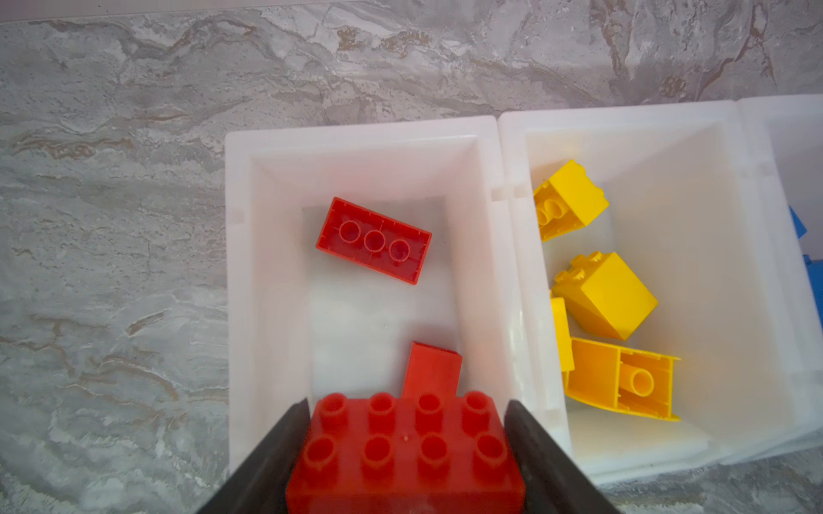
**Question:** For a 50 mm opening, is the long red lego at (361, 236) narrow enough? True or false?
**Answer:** true

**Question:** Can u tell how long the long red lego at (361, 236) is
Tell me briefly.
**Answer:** Roughly 64 mm at its longest.

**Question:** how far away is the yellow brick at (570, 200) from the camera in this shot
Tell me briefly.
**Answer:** 159 mm.

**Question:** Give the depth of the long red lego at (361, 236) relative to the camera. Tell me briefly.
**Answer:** Estimated at 178 mm.

